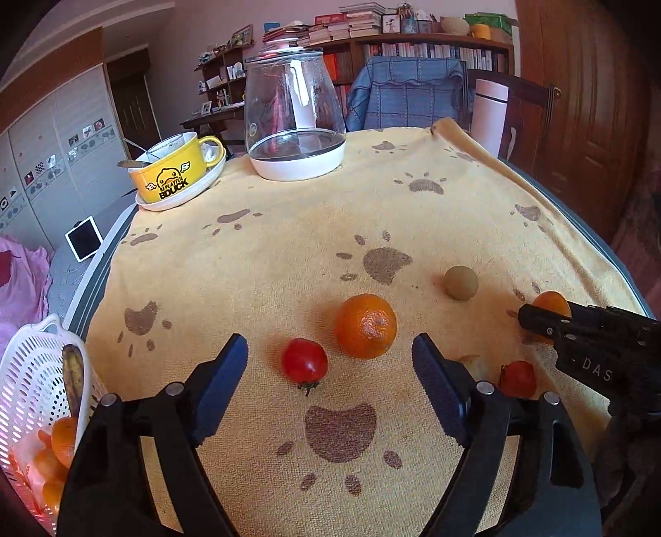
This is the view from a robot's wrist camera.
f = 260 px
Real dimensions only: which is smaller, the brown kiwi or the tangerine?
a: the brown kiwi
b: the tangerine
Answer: a
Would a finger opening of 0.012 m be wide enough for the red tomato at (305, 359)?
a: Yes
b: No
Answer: b
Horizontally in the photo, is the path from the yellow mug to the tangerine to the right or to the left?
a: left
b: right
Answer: b
